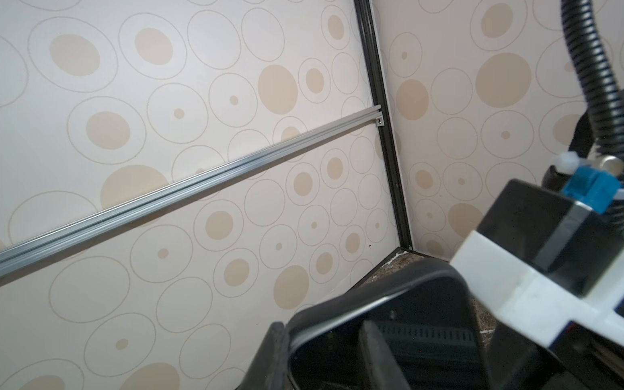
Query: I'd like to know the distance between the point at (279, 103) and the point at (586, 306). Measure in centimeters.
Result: 61.9 cm.
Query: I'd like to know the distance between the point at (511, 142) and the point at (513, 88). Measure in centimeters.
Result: 10.8 cm.
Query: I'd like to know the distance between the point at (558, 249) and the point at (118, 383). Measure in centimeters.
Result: 67.4 cm.
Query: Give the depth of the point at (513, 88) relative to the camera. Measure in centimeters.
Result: 54.4 cm.
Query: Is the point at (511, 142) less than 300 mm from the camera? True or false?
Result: False.
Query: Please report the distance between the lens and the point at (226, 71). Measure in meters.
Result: 0.559 m.
